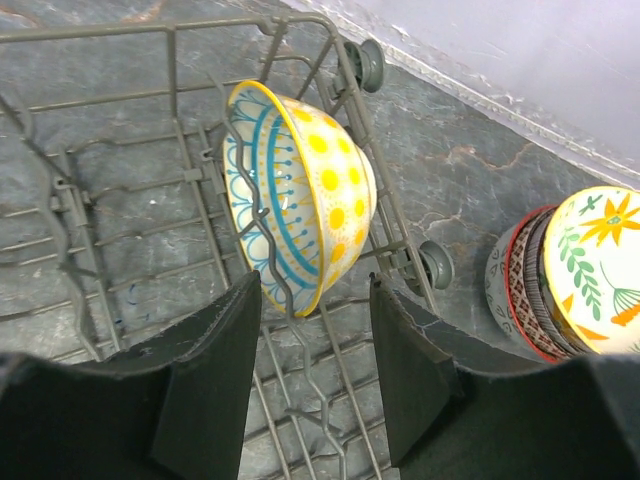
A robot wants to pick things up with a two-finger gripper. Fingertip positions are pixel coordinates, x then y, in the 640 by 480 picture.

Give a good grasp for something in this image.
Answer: [[118, 217], [129, 257]]

